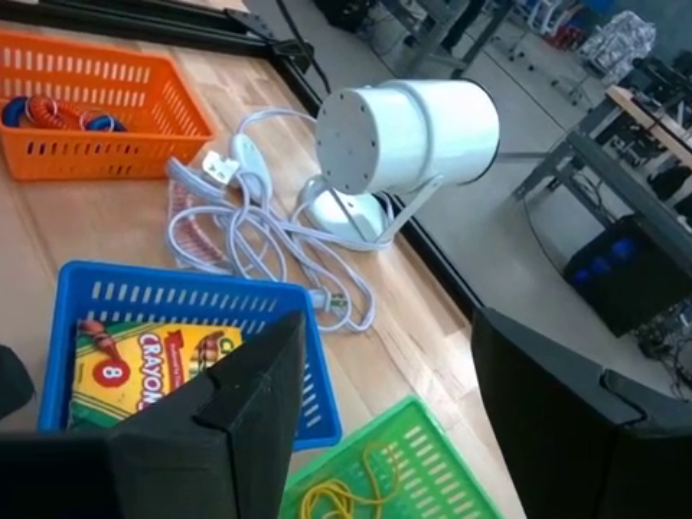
hand-frame displacement to the white cylinder near <407, 130>	right by 1.2 in, up by 0.7 in, forward by 11.9 in
closest to fingertips between the green basket near <441, 492> and the orange basket near <124, 84>	the green basket
wrist image vertical delta from the gripper axis to the yellow crayon box near <137, 358>	down by 3.6 in
the yellow crayon box near <137, 358> distance along gripper axis	5.2 in
the yellow crayon box near <137, 358> side-to-side offset from the fingertips	left by 5.3 in
